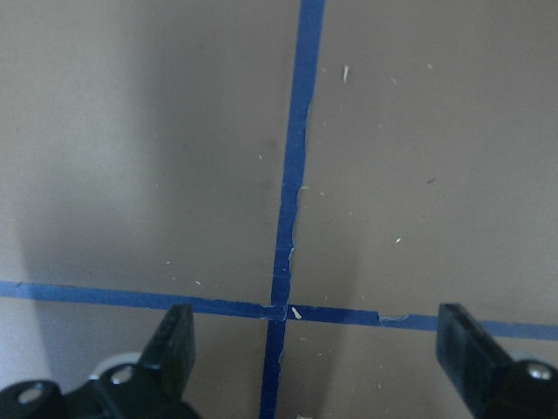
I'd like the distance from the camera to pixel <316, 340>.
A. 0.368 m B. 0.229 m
B
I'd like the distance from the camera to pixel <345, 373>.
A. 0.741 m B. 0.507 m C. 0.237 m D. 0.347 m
C
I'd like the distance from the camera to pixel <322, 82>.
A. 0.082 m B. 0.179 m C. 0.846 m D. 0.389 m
B
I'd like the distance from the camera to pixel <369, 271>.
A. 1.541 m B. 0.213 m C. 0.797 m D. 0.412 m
B
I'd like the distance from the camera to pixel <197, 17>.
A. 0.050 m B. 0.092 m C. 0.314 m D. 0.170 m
D
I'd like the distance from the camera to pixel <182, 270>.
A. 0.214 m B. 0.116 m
A
